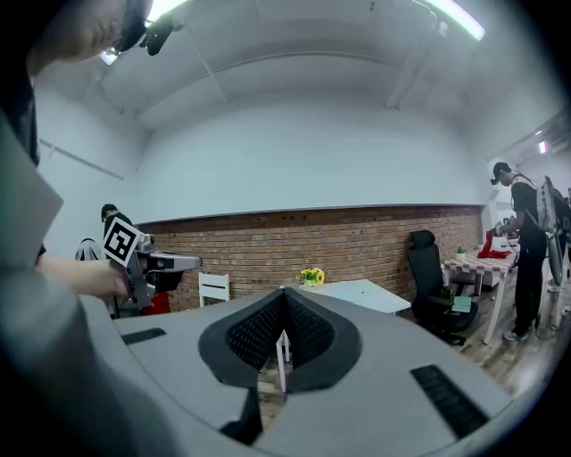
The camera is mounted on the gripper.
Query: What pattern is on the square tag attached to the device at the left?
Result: A black and white marker pattern
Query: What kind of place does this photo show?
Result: An indoor room with people working
Query: Give me the range from the camera to point (200,124). Give it in mm. Reply in plain English.
Result: It's roughly 1315 mm from the lens.
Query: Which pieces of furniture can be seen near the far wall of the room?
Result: Tables, a white chair and a black office chair
